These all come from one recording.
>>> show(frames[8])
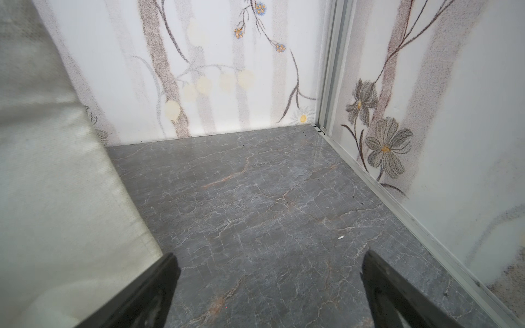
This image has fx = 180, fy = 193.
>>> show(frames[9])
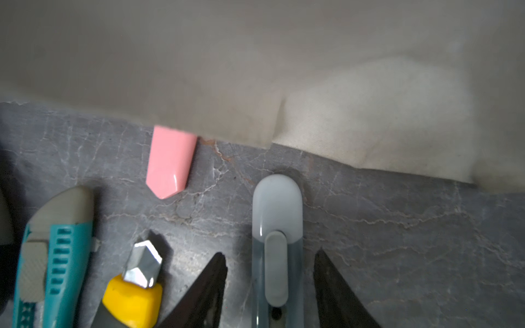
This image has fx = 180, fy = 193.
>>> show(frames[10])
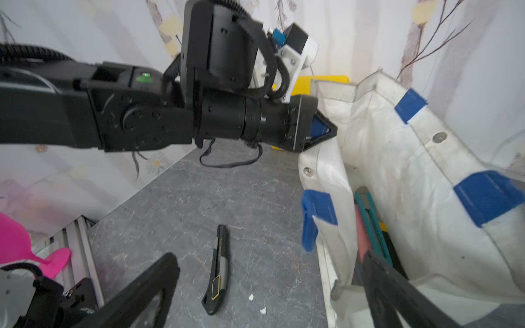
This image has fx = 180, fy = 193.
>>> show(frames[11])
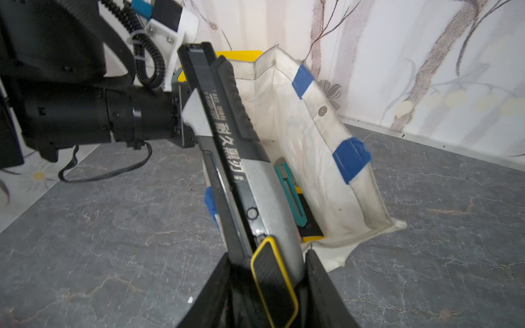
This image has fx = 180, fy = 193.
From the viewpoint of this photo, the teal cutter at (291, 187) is 391 mm away.
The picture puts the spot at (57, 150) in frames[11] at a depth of 160 mm.
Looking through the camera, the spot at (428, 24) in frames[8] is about 256 mm away.
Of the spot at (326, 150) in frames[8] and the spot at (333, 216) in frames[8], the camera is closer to the spot at (333, 216) in frames[8].
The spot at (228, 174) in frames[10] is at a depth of 555 mm.
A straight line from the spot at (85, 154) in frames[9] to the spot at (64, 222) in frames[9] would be 41 mm long.
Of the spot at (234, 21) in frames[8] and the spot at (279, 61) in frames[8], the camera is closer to the spot at (234, 21) in frames[8].
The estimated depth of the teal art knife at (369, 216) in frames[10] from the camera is 358 mm.
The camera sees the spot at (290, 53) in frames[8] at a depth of 448 mm.
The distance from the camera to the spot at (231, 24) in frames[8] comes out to 392 mm.
